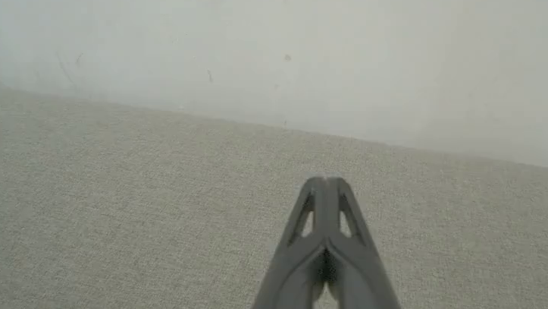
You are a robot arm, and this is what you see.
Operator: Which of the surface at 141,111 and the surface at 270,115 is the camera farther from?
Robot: surface at 270,115
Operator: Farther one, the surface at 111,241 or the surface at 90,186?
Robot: surface at 90,186
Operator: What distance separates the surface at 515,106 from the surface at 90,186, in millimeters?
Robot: 527
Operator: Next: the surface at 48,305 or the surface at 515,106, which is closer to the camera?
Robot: surface at 48,305
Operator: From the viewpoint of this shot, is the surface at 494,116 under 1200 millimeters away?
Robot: yes
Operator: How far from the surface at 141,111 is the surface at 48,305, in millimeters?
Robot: 296
